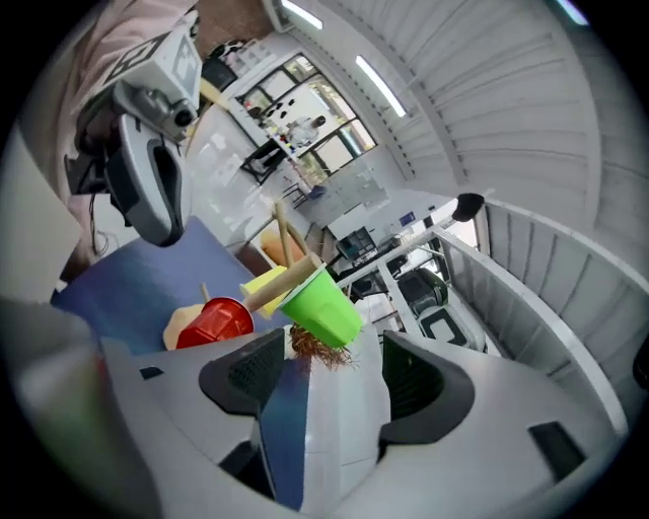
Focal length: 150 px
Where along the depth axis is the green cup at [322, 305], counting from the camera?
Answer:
0.14 m.
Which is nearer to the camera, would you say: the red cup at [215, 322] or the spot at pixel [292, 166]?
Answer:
The red cup at [215, 322].
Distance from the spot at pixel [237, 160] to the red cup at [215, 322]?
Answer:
3.55 m.
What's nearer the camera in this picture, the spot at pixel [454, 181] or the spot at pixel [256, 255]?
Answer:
The spot at pixel [256, 255].
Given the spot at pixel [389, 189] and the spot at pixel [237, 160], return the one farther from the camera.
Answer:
The spot at pixel [389, 189].
